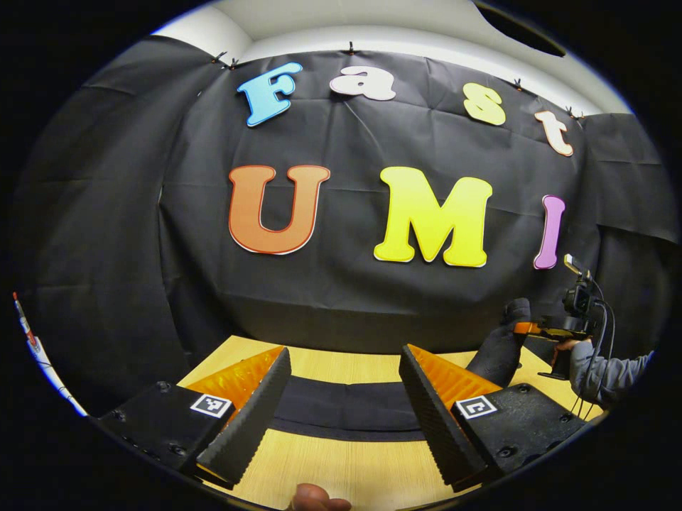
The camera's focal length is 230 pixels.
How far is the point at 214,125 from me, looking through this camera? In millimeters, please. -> Approximately 489 millimeters.
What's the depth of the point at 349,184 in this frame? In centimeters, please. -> Approximately 52.3 centimeters.
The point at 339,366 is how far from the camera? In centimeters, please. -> Approximately 54.1 centimeters.
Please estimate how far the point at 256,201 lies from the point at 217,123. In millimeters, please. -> About 331 millimeters, straight-line.
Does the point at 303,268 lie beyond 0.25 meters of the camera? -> Yes.
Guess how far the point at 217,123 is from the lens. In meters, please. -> 0.489 meters.
